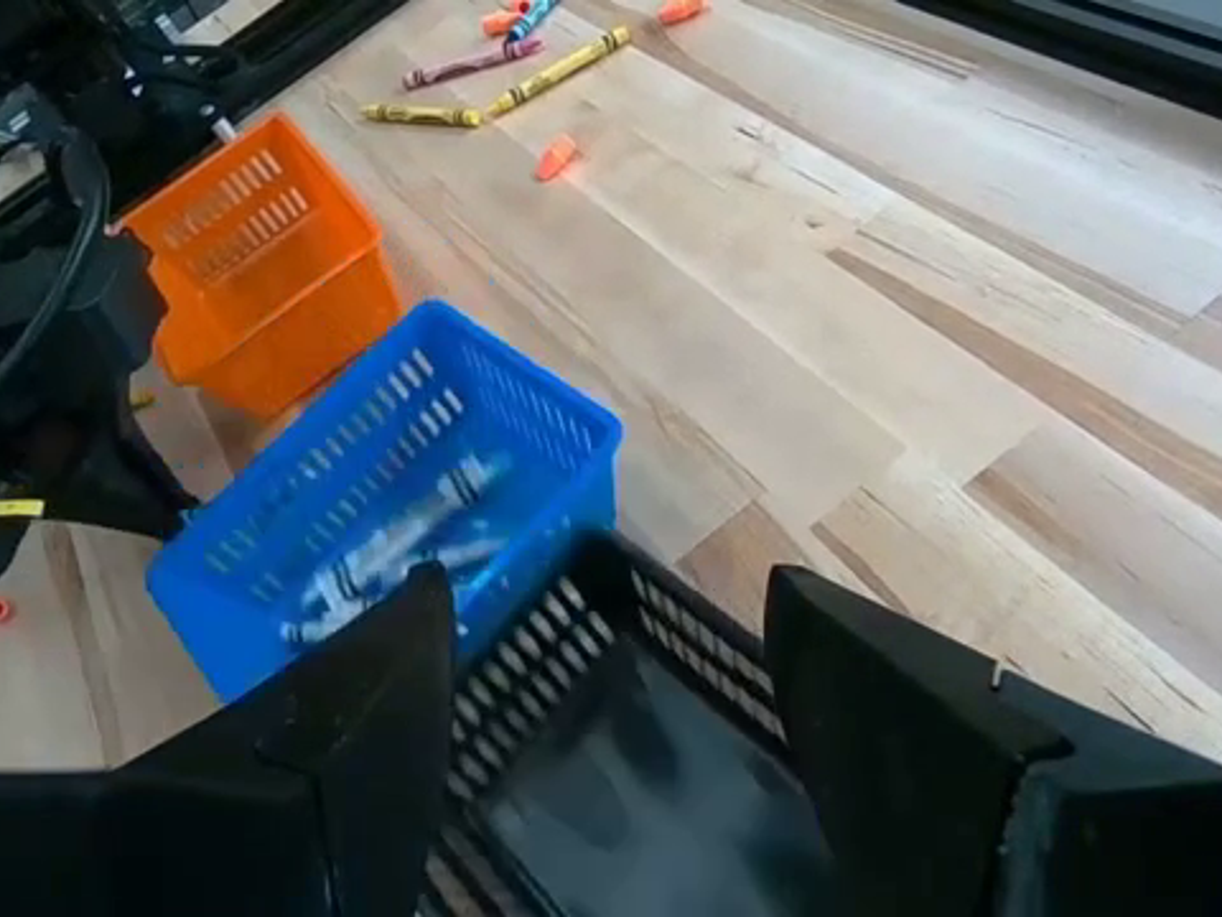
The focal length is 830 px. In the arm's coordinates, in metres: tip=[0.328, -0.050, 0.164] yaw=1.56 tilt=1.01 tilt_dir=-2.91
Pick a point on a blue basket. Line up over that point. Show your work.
Blue basket: pixel (441, 398)
Spot straight below the gripper: (788, 835)
Gap right in the picture ≈ -0.109 m
Gap up in the picture ≈ 0.167 m
Picture right, in the arm's axes = (cos(yaw), sin(yaw)) = (cos(1.56), sin(1.56)) = (0.011, 1.000)
Picture up, in the arm's axes = (-sin(yaw), cos(yaw)) = (-1.000, 0.011)
Move = gap right × picture right + gap up × picture up = -0.109 × (0.011, 1.000) + 0.167 × (-1.000, 0.011) = (-0.168, -0.107) m
Target = tip + move = (0.328, -0.050) + (-0.168, -0.107) = (0.160, -0.157) m
Length of the move = √((-0.168)² + (-0.107)²) = 0.199 m
Lined up before moving (within 0.02 m)? 0.199 ≥ 0.02, so no
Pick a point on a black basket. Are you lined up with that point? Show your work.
Black basket: pixel (617, 594)
Spot straight below the gripper: (788, 835)
Gap right in the picture ≈ -0.043 m
Gap up in the picture ≈ 0.076 m
Picture right, in the arm's axes = (cos(yaw), sin(yaw)) = (cos(1.56), sin(1.56)) = (0.011, 1.000)
Picture up, in the arm's axes = (-sin(yaw), cos(yaw)) = (-1.000, 0.011)
Move = gap right × picture right + gap up × picture up = -0.043 × (0.011, 1.000) + 0.076 × (-1.000, 0.011) = (-0.076, -0.042) m
Target = tip + move = (0.328, -0.050) + (-0.076, -0.042) = (0.252, -0.092) m
Length of the move = √((-0.076)² + (-0.042)²) = 0.087 m
Lined up (within 0.02 m)? 0.087 ≥ 0.02, so no
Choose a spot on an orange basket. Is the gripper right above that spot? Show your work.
Orange basket: pixel (260, 233)
Spot straight below the gripper: (788, 835)
Gap right in the picture ≈ -0.244 m
Gap up in the picture ≈ 0.330 m
Picture right, in the arm's axes = (cos(yaw), sin(yaw)) = (cos(1.56), sin(1.56)) = (0.011, 1.000)
Picture up, in the arm's axes = (-sin(yaw), cos(yaw)) = (-1.000, 0.011)
Move = gap right × picture right + gap up × picture up = -0.244 × (0.011, 1.000) + 0.330 × (-1.000, 0.011) = (-0.333, -0.240) m
Target = tip + move = (0.328, -0.050) + (-0.333, -0.240) = (-0.005, -0.290) m
Length of the move = √((-0.333)² + (-0.240)²) = 0.410 m
Lined up (within 0.02 m)? 0.410 ≥ 0.02, so no
